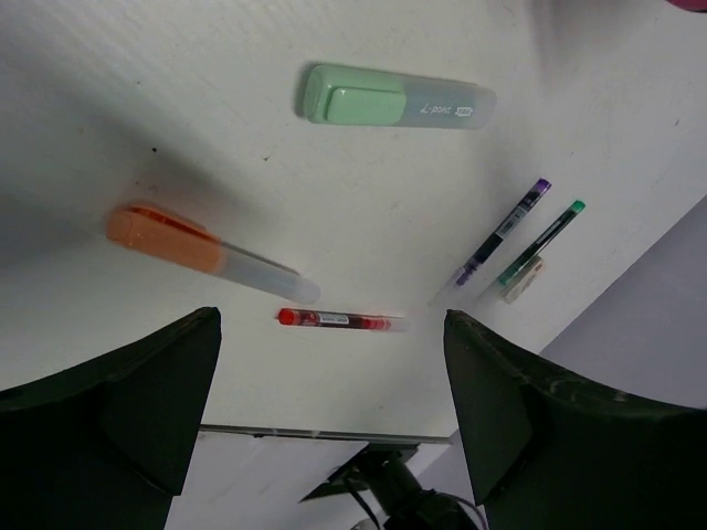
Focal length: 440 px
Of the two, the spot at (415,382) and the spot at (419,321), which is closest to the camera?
spot at (419,321)
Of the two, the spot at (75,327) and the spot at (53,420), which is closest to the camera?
spot at (53,420)
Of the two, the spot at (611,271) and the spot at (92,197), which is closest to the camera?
spot at (92,197)
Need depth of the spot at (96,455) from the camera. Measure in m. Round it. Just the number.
0.08
